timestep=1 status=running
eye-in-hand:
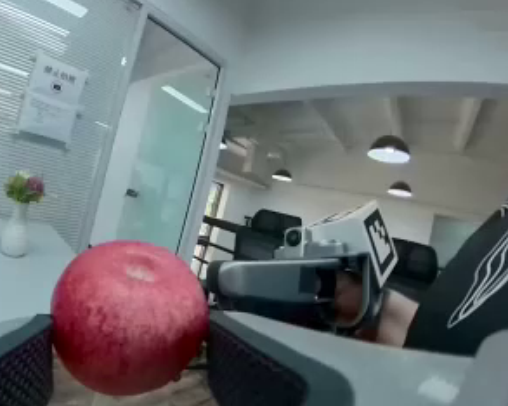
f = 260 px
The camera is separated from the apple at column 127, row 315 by eight centimetres.
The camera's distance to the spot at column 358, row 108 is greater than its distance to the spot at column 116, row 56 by three hundred forty-seven centimetres.
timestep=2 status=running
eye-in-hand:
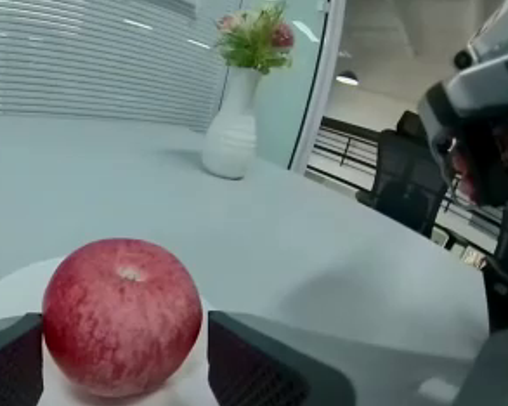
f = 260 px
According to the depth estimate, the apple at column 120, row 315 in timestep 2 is seven centimetres from the camera.
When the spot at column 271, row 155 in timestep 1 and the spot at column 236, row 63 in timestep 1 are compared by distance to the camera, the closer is the spot at column 236, row 63 in timestep 1.
